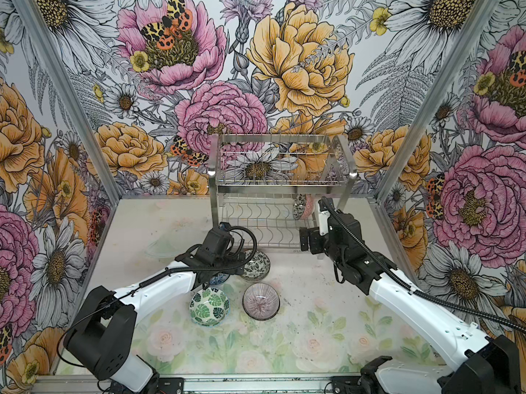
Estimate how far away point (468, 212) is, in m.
0.81
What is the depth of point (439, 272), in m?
0.94
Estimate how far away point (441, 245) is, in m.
0.92
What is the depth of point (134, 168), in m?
1.15
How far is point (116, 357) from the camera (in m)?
0.45
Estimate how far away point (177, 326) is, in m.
0.87
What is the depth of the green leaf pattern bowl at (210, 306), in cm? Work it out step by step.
True size ≈ 12.5 cm
Opposite edges: (189, 306), (230, 306)
Size in the image = 230 − 189 = 41 px
Focal length ≈ 280 px
Distance = focal length × true size / size in the image = 280 × 12.5 / 41 = 85.4 cm
